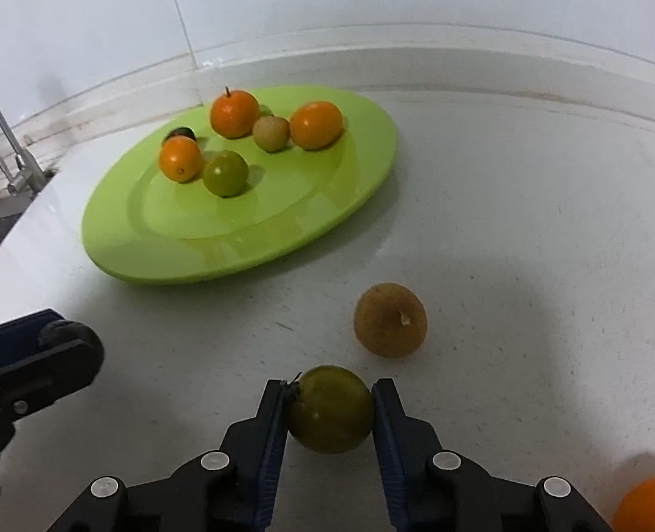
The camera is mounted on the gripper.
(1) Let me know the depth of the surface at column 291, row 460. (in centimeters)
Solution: Maybe 12 centimeters.
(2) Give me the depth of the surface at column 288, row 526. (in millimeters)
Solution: It's about 105 millimeters away.
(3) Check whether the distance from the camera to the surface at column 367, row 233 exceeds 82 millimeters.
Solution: Yep
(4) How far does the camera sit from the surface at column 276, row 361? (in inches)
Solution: 6 inches.
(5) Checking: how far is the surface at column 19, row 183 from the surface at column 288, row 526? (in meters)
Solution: About 0.45 meters.
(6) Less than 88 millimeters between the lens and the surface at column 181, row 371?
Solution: Nope
